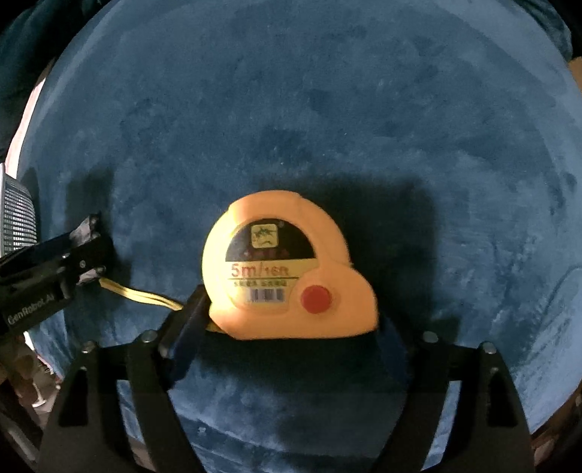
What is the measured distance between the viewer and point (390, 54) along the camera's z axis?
0.328 ft

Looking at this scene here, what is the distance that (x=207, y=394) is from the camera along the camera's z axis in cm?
11.9

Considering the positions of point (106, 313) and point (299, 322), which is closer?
point (299, 322)

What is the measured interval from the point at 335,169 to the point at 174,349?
102 millimetres

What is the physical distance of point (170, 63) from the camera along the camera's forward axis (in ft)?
0.419

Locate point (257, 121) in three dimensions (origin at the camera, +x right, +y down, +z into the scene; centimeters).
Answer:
(-1.8, -6.2, 11.4)

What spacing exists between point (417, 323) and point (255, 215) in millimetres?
98

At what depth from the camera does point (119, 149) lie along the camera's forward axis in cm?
13.6

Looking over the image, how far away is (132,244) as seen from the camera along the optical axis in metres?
0.129

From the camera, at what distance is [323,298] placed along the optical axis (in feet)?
0.271

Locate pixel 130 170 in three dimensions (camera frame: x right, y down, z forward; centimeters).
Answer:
(-11.5, -4.7, 13.3)

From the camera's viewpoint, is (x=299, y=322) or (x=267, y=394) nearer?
(x=299, y=322)

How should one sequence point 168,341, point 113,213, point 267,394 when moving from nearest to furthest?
1. point 168,341
2. point 267,394
3. point 113,213

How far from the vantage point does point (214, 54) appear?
12.0 cm

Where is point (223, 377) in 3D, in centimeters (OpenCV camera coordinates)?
(-4.0, 8.5, 11.8)

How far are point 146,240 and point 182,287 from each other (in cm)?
4.1

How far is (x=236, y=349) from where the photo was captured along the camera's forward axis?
4.59 inches

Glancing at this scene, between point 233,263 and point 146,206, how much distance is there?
3.36 inches

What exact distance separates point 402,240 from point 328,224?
43 mm

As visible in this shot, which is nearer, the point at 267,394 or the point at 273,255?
the point at 273,255

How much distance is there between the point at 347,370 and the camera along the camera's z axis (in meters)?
0.109

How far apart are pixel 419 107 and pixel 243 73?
106 mm

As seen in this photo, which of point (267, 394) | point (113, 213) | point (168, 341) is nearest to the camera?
point (168, 341)
